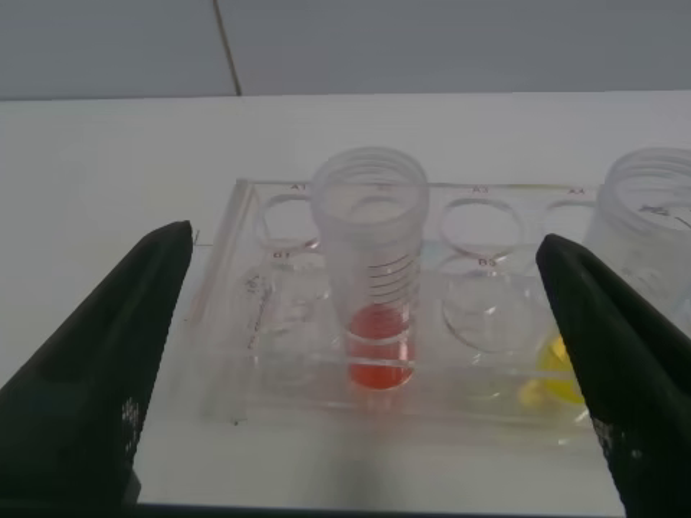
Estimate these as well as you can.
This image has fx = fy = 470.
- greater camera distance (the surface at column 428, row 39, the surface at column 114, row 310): the surface at column 428, row 39
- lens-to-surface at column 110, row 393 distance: 0.081 m
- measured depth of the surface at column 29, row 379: 0.076 m
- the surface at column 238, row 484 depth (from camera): 0.191 m
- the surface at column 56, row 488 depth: 0.065 m
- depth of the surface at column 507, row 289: 0.243 m
